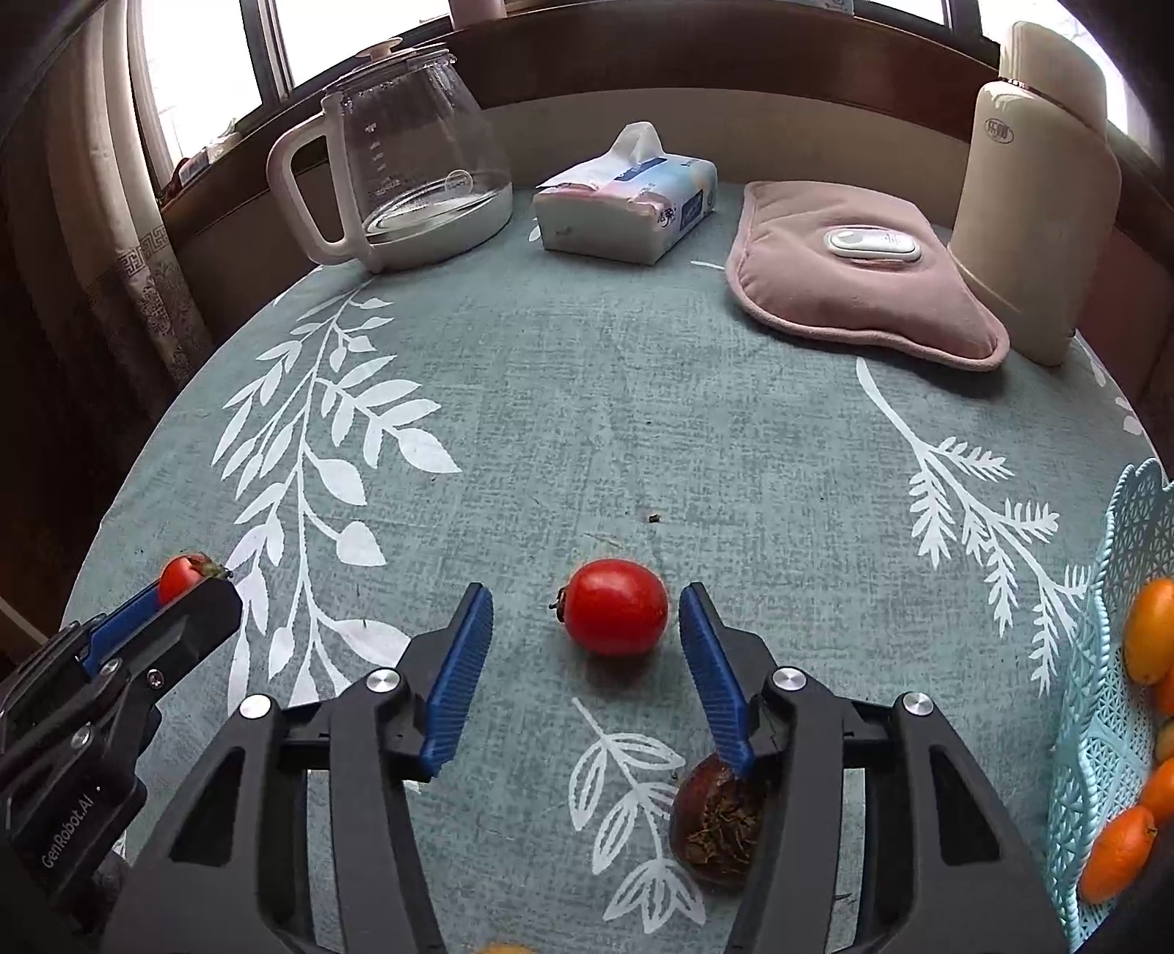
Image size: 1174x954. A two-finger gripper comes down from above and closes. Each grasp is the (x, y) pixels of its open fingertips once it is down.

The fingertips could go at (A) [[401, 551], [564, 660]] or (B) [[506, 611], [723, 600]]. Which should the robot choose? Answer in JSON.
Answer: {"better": "B", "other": "slips"}

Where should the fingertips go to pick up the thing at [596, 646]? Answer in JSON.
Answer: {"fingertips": [[610, 695], [615, 548]]}

